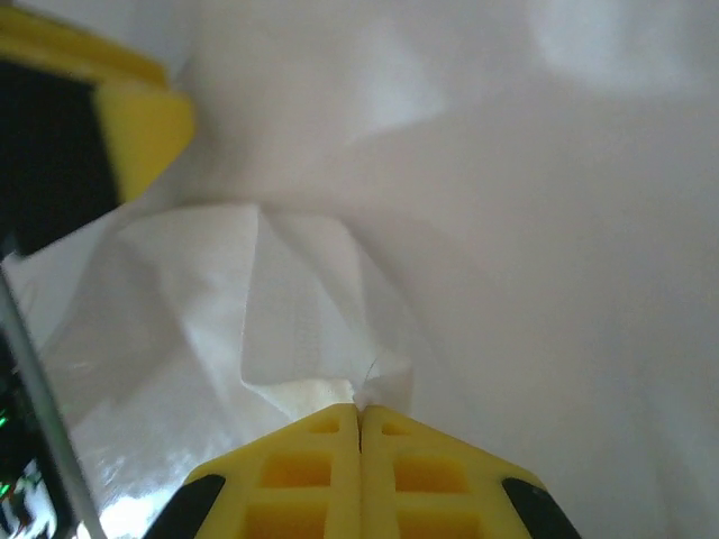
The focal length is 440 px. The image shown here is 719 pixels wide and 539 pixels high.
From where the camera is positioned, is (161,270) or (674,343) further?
(161,270)

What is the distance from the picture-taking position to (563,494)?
4.71 inches

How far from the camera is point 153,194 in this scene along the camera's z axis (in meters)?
0.243

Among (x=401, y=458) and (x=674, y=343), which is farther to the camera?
(x=674, y=343)

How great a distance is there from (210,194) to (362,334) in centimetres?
11.0

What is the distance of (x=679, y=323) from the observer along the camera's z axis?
0.105 metres

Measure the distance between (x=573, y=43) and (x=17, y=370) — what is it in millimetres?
440

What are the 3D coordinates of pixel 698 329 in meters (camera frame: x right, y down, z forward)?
(0.080, 0.014, 0.103)

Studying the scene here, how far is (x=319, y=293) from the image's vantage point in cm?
16.5

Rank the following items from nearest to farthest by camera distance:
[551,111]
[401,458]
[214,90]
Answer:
[401,458] → [551,111] → [214,90]

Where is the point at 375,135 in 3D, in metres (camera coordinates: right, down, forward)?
(0.006, -0.047, 0.155)

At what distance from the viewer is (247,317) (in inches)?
7.38

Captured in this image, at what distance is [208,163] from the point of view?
0.213m

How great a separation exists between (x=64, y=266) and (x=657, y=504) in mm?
353

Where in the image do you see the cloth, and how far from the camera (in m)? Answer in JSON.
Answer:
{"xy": [298, 325], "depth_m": 0.170}

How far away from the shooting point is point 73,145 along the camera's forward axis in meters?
0.120

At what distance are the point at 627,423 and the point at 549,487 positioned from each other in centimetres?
2.8

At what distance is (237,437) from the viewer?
200mm
